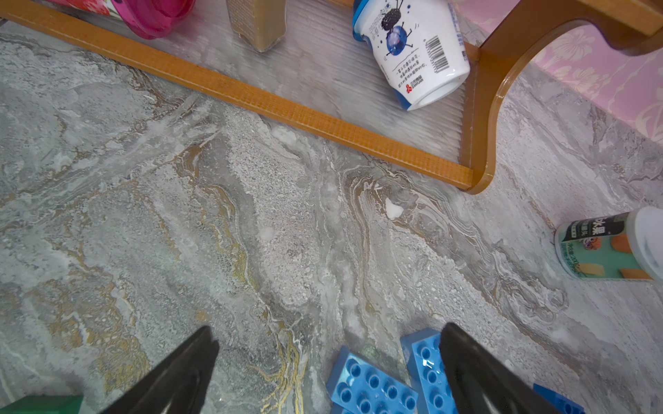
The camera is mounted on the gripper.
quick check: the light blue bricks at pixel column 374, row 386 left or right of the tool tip right
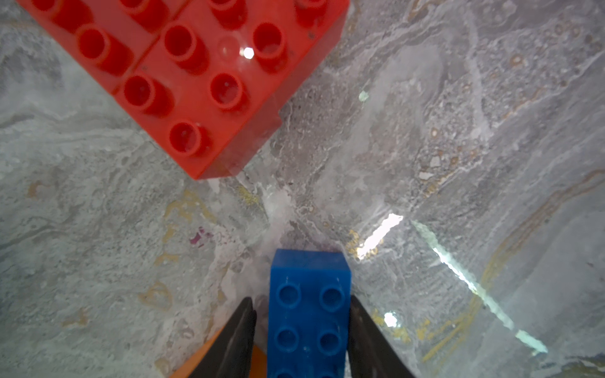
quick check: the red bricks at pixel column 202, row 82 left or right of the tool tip left
